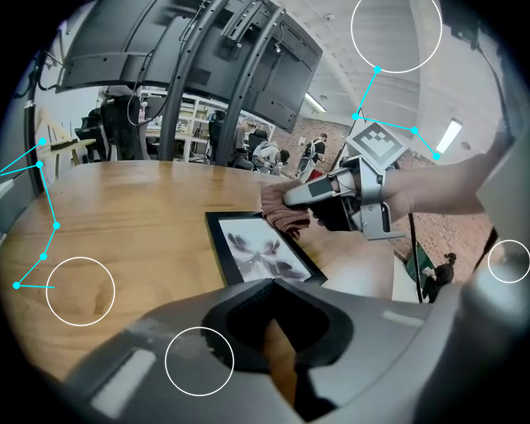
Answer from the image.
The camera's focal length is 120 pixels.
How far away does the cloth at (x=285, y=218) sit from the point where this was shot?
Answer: 191 mm
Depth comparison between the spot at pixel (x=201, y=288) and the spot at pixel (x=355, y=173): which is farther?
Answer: the spot at pixel (x=355, y=173)
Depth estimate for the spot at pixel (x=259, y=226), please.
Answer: 191 mm
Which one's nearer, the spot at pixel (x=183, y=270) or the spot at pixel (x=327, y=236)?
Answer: the spot at pixel (x=183, y=270)
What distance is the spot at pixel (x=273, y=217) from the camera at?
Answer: 198 mm
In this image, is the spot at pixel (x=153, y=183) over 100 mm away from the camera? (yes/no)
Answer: yes
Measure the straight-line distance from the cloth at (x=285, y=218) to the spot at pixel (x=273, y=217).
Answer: 19 mm
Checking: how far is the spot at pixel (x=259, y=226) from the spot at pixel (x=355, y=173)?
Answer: 156 mm
